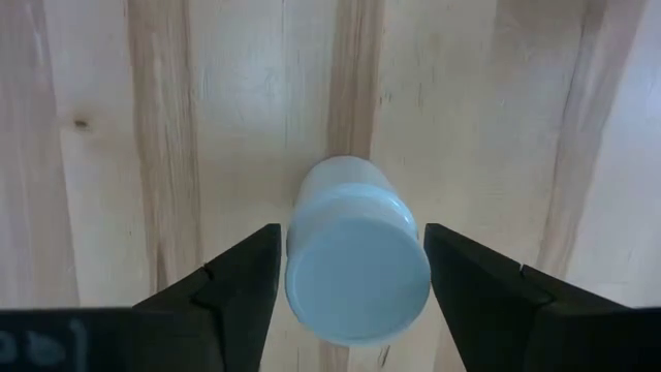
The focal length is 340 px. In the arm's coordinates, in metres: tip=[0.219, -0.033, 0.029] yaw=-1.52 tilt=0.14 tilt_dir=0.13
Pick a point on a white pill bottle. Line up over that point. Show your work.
White pill bottle: at (355, 257)
Where the gripper would land: (361, 243)
Gap right in the image ≈ -0.004 m
Gap up in the image ≈ 0.007 m (measured in the arm's xy plane; from this camera angle, the point appears below the landing spot)
Image right, in the arm's axes = (cos(yaw), sin(yaw)) = (cos(-1.52), sin(-1.52)) = (0.051, -0.999)
Image up, in the arm's axes = (-sin(yaw), cos(yaw)) = (0.999, 0.051)
Move = gap right * image right + gap up * image up = -0.004 * (0.051, -0.999) + 0.007 * (0.999, 0.051) = (0.007, 0.004) m
Goal = tip + move = (0.219, -0.033) + (0.007, 0.004) = (0.226, -0.029) m
Length of the move = sqrt(0.007^2 + 0.004^2) = 0.008 m
Lined up already (within 0.02 m)? 0.008 < 0.02, so yes
